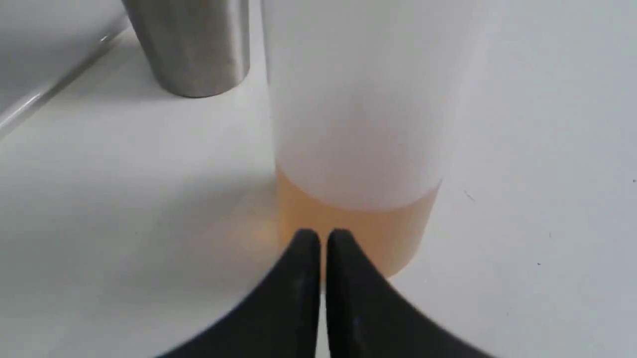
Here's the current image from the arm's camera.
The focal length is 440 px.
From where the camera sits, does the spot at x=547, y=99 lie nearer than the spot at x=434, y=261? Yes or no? No.
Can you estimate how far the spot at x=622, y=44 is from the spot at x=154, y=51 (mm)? 347 millimeters.
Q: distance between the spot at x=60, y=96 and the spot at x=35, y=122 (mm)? 24 millimeters.
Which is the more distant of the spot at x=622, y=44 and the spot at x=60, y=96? The spot at x=622, y=44.
